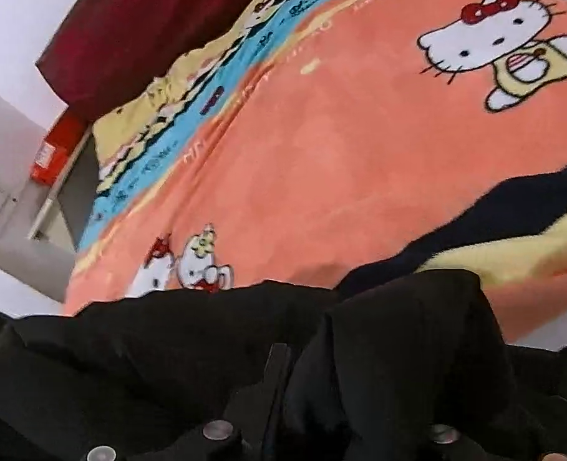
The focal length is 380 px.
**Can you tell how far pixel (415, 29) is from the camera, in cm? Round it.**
40 cm

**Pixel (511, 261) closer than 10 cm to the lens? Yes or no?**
no

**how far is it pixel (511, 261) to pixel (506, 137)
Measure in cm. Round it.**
10 cm

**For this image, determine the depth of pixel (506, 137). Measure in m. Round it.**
0.23 m

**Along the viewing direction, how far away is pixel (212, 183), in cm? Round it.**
54 cm

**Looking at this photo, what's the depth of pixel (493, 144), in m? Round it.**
0.23 m

